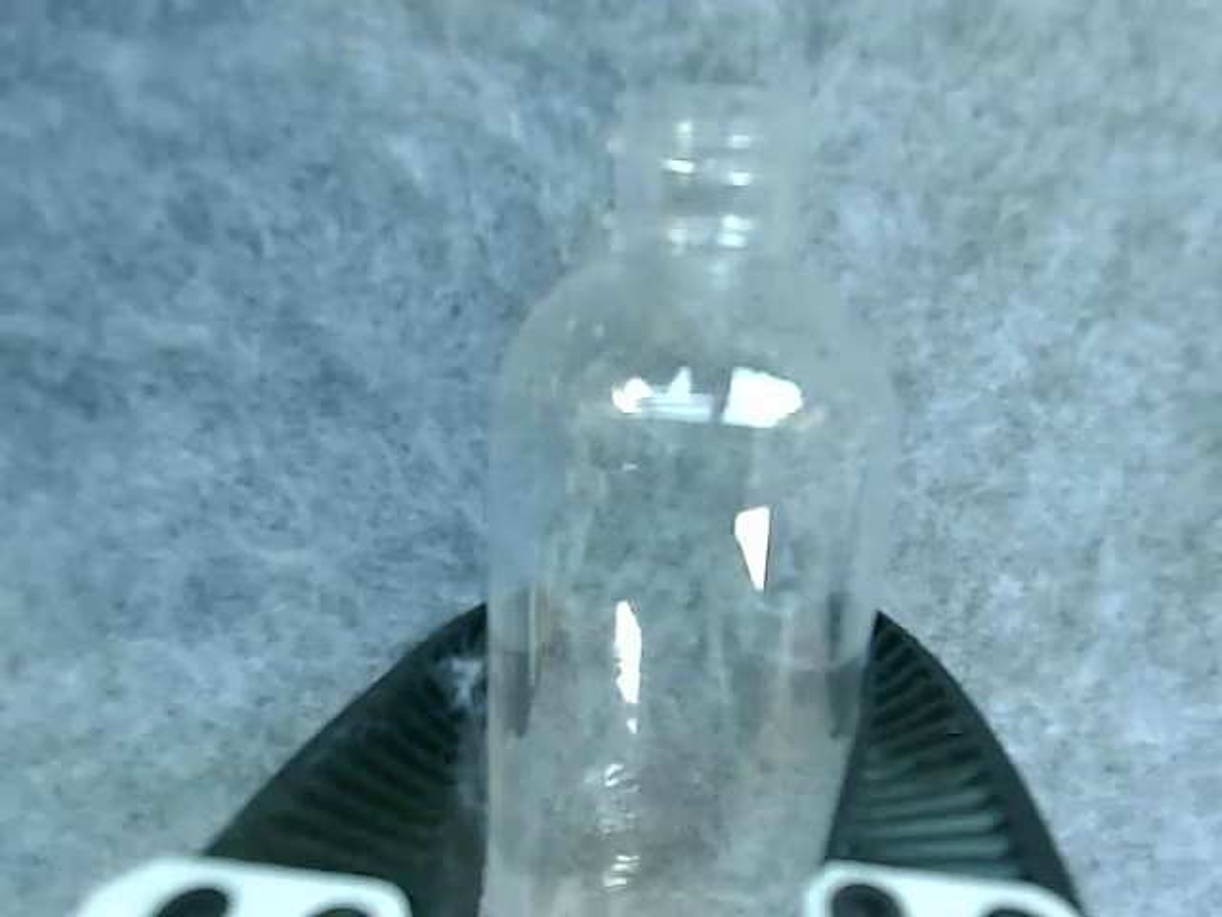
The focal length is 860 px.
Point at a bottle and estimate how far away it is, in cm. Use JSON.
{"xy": [694, 419], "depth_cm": 10.1}
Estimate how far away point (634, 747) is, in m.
0.114
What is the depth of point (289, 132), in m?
0.096
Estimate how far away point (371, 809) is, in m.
0.086
